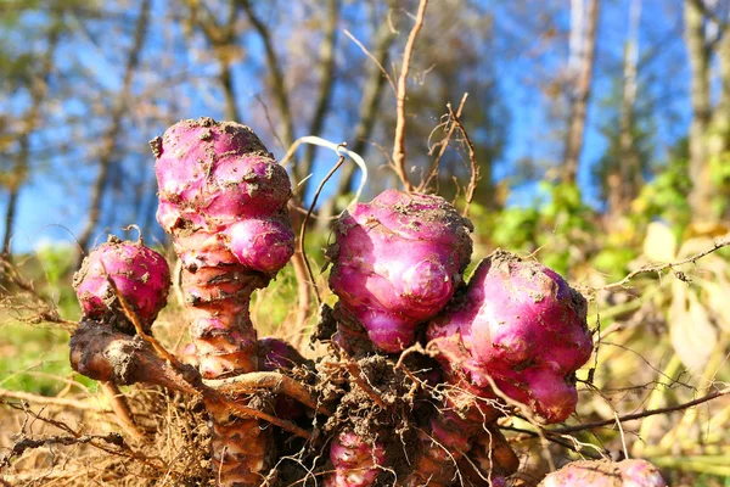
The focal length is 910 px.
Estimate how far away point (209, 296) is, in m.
0.298
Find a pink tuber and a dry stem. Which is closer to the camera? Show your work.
Pink tuber: at (517, 336), depth ≈ 28.2 cm
Dry stem: at (643, 414), depth ≈ 32.0 cm
Depths: 28.2 < 32.0
Answer: pink tuber
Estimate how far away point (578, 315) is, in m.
0.293
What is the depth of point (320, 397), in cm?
30.8
